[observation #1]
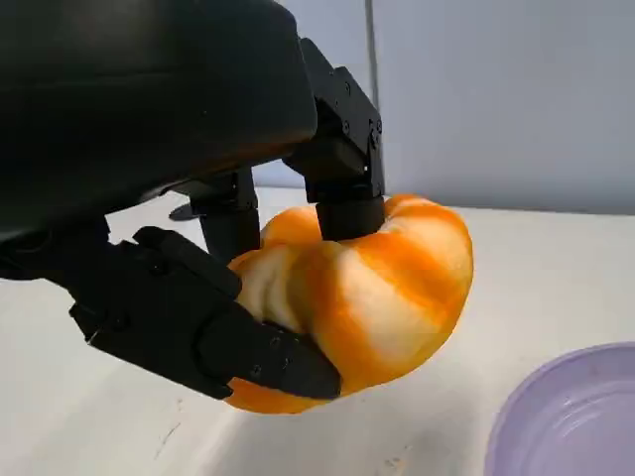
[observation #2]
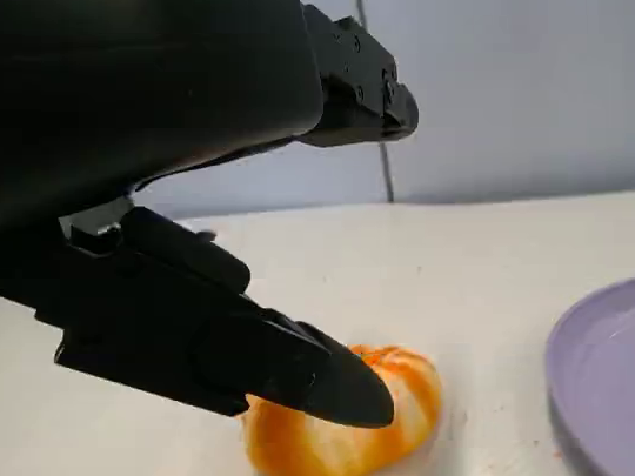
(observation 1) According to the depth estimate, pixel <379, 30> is 38.0 cm from the camera.
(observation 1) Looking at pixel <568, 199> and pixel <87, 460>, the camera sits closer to pixel <87, 460>.
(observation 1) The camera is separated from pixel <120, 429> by 23.9 cm.
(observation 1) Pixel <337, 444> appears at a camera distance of 21.3 cm.
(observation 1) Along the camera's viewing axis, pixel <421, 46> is 37.3 cm out.
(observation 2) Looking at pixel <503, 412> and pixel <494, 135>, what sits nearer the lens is pixel <503, 412>.
